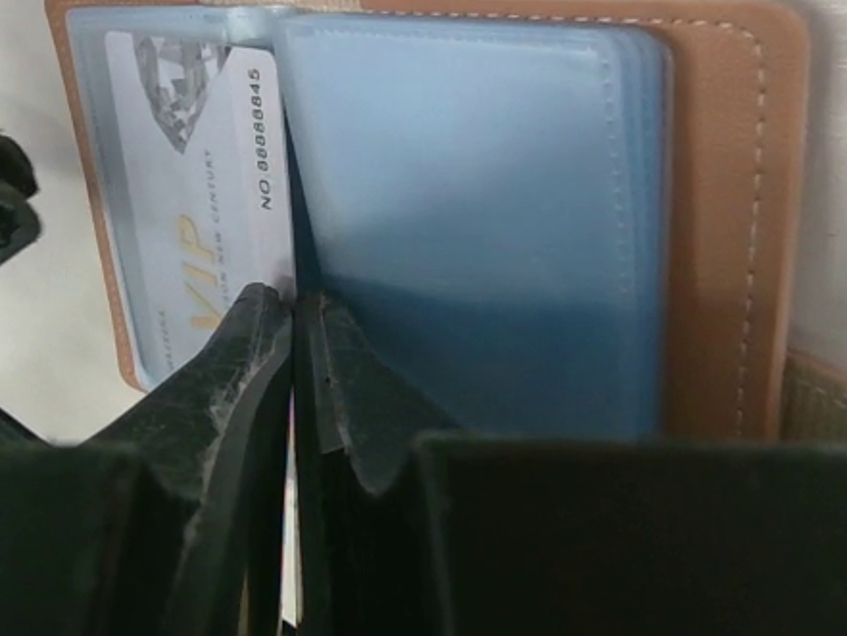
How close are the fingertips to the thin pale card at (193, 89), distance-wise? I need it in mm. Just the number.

44

